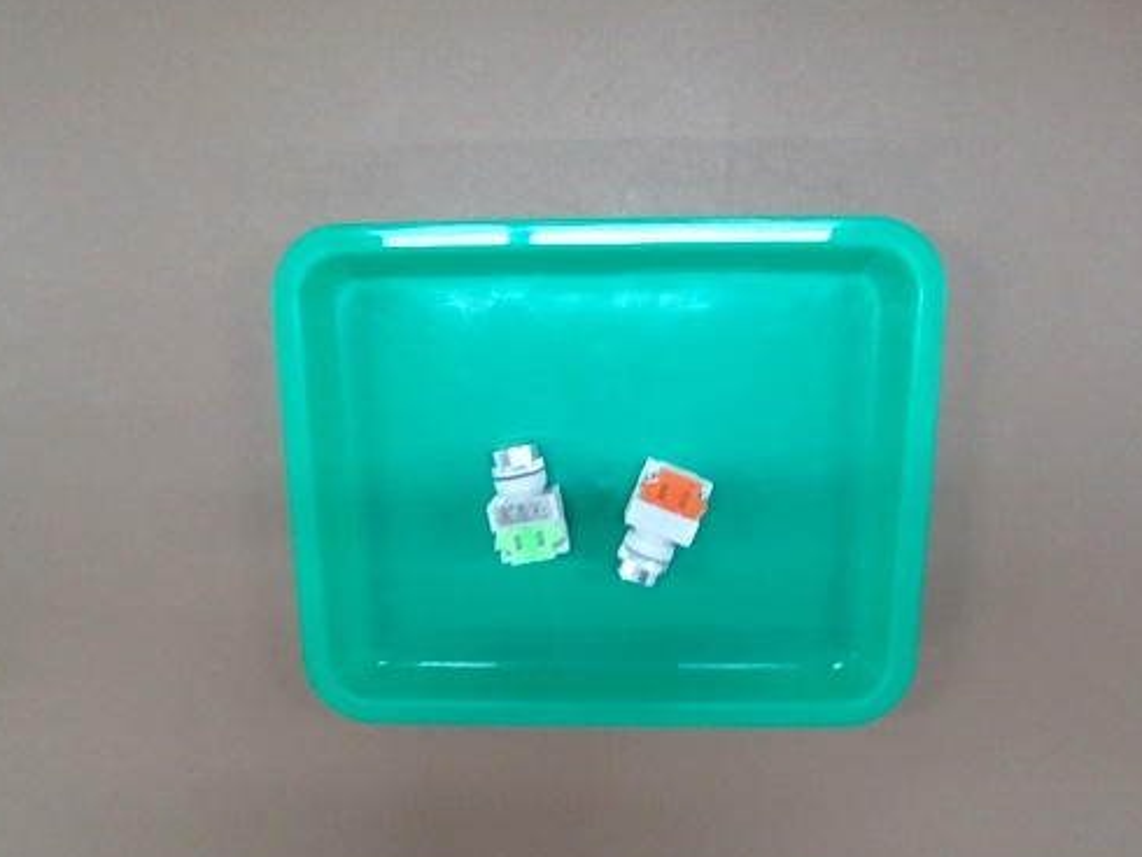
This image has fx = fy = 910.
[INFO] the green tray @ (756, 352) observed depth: 476 mm.
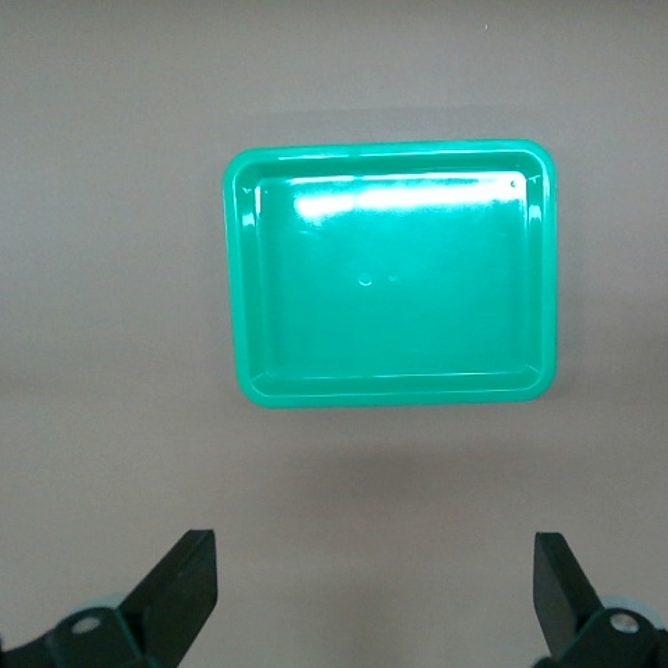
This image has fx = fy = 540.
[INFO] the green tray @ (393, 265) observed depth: 573 mm.
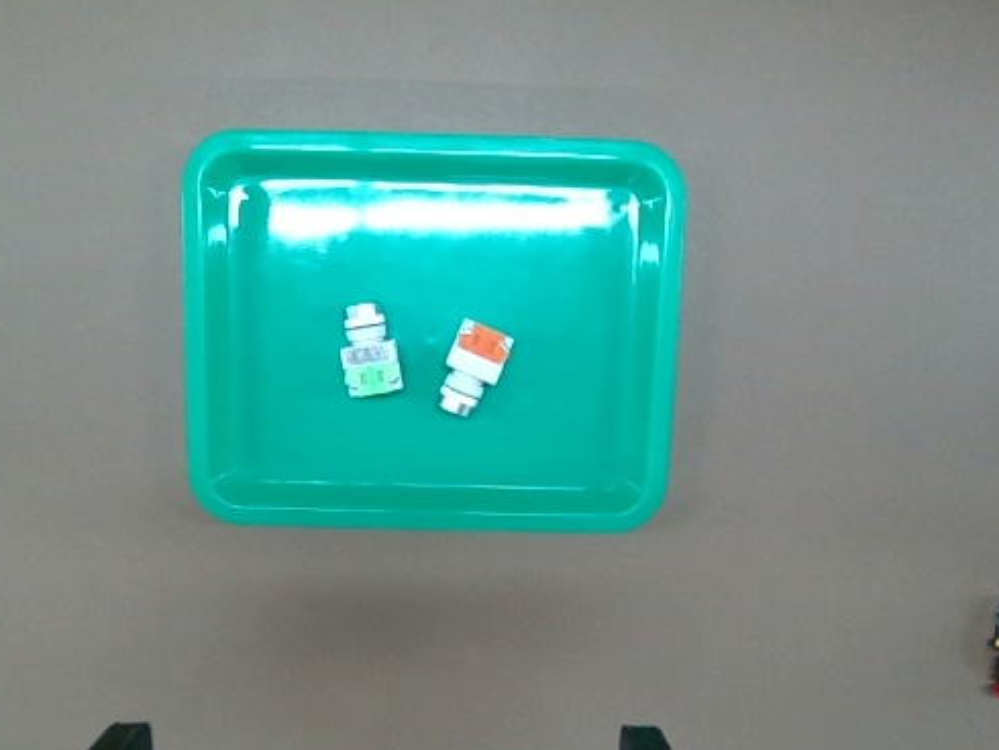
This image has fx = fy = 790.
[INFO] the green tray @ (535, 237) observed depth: 551 mm.
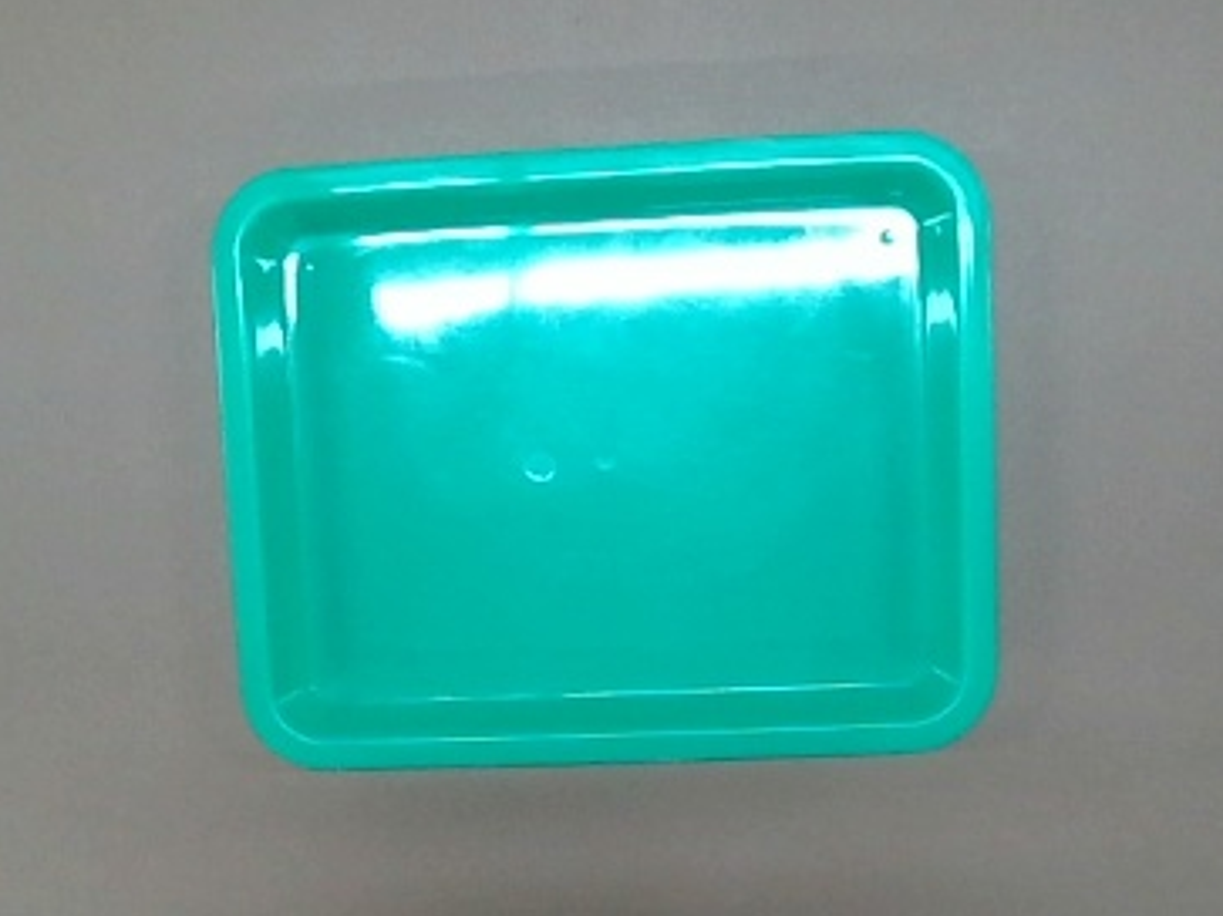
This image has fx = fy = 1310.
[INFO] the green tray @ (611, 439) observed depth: 591 mm.
